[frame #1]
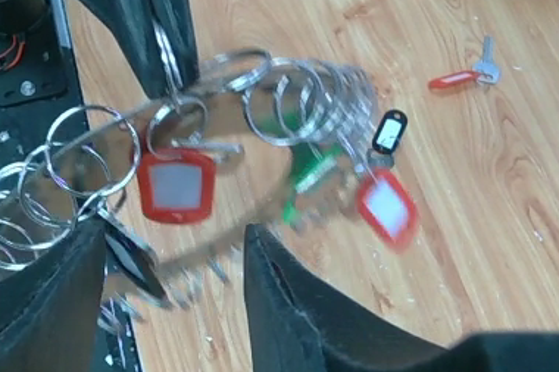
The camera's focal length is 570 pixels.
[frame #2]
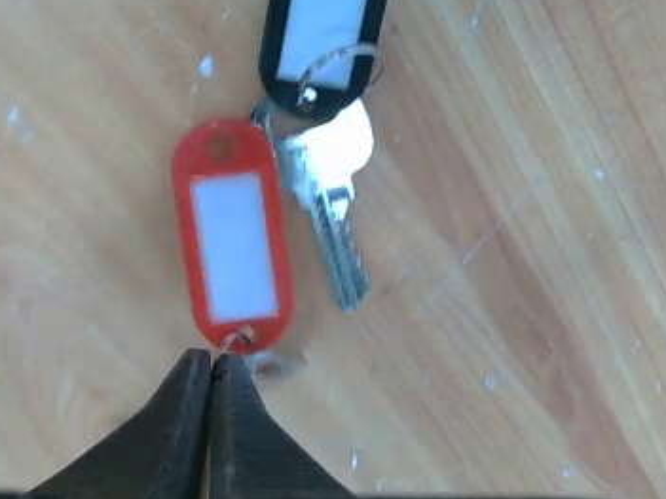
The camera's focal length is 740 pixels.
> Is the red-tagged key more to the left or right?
left
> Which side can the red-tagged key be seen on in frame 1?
left
